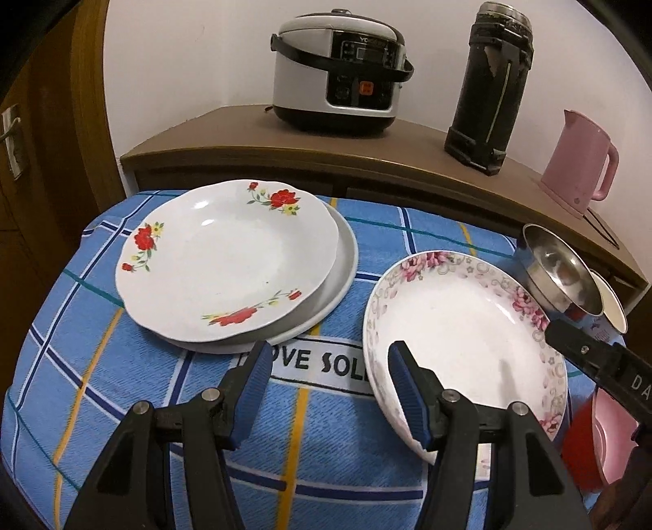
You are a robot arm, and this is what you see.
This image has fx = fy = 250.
[request] Estimate the camera's range to point (310, 152). Use a full sentence.
[reply] Point (310, 152) is at a depth of 27 cm.
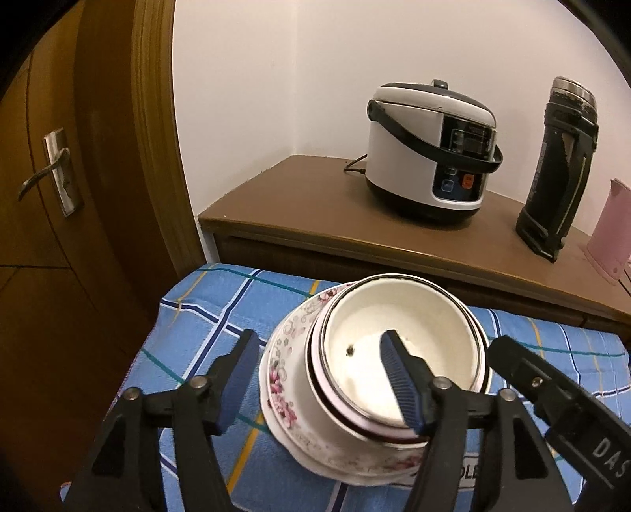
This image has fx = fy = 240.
[request] Estimate the camera's range to point (478, 388). Use a full sentence.
[reply] Point (478, 388) is at a depth of 11 cm.
